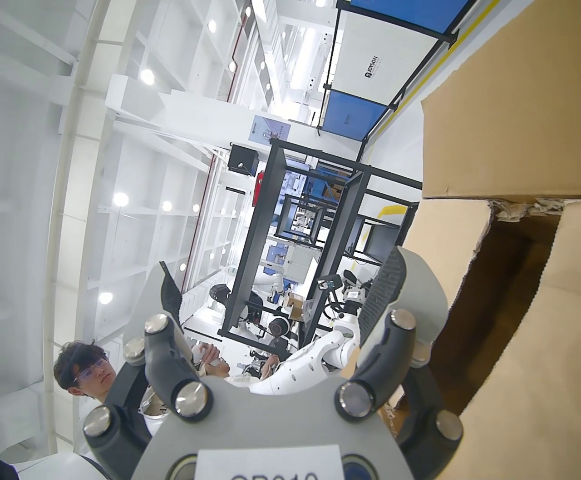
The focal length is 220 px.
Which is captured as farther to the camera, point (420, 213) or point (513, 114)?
point (420, 213)

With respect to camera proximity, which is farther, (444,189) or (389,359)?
(444,189)

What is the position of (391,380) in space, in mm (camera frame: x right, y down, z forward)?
(31, 40, 62)

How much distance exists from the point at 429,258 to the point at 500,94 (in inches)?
6.15

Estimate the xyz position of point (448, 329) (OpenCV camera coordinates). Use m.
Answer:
(0.221, 0.118, 0.286)

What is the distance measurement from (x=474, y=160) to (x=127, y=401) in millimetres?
275

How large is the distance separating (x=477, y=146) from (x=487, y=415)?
19.9cm

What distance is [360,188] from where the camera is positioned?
2.452 feet

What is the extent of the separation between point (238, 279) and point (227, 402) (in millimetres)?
766

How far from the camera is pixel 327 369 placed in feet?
1.671

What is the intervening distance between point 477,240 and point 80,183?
357.3 cm

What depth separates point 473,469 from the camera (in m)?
0.118

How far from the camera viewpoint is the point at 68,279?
2.620 metres

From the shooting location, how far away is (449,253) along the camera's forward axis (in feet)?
0.678

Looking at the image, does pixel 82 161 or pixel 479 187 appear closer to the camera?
pixel 479 187

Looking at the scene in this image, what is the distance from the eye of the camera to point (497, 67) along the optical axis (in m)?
0.143

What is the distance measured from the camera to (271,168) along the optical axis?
30.21 inches

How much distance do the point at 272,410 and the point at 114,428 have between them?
1.87 inches

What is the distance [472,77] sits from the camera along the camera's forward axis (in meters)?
0.171

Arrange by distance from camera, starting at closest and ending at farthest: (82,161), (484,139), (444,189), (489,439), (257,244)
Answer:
(489,439) → (484,139) → (444,189) → (257,244) → (82,161)

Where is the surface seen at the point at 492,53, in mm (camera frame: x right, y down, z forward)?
(160, -144, 145)

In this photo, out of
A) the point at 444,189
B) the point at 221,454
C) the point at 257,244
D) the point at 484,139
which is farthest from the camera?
the point at 257,244

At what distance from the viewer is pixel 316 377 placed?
0.500 m
